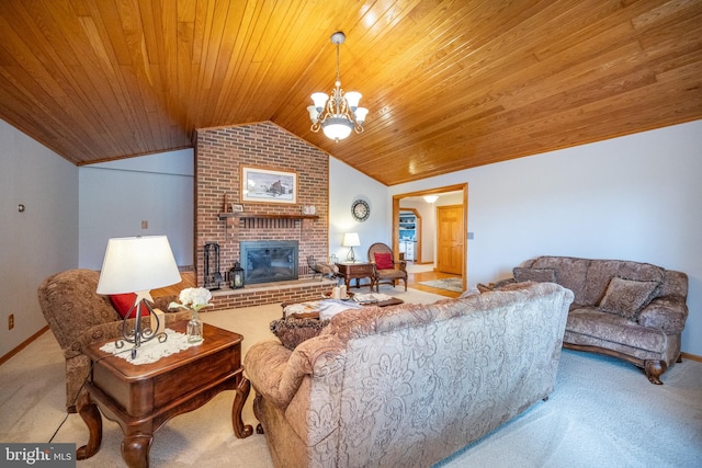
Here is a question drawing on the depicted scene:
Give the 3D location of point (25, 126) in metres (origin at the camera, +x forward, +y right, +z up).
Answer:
(2.95, -3.26, 1.08)

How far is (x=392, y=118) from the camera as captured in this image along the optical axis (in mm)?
4109

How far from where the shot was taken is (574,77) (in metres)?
2.69

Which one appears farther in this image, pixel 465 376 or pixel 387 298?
pixel 387 298

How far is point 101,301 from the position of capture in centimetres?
210

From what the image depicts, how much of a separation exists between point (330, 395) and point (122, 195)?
570cm

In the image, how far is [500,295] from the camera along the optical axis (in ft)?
5.27

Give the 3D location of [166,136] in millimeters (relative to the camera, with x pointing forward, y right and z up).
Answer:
(4594, -2890, 1527)

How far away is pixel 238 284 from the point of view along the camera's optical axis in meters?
4.77

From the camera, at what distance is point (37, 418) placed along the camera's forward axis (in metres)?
1.87

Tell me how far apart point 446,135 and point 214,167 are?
3649mm

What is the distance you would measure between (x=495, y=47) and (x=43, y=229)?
17.2ft

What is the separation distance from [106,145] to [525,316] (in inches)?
214

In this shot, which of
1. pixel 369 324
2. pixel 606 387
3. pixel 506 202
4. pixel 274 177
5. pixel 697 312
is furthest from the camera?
pixel 274 177

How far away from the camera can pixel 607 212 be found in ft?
11.3

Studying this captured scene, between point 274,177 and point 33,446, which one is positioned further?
point 274,177

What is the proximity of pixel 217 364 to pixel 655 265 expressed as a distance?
4100 mm

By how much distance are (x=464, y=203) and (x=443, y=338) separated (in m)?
4.22

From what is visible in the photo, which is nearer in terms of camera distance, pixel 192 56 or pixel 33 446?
pixel 33 446

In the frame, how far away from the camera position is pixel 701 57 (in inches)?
88.8

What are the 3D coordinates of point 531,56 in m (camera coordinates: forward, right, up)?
(2.58, 1.58, 1.56)

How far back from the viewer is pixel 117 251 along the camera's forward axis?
1.36m

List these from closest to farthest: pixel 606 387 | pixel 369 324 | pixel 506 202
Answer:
pixel 369 324
pixel 606 387
pixel 506 202
